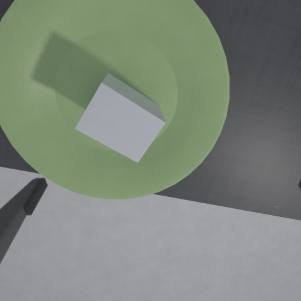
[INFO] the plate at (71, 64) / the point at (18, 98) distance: 1.8 inches
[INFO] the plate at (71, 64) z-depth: 7.8 inches
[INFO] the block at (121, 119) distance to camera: 6.7 inches
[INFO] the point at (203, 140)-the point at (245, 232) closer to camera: the point at (203, 140)
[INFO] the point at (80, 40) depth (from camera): 7.5 inches
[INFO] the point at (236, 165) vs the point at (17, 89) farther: the point at (236, 165)
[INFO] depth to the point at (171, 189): 9.9 inches
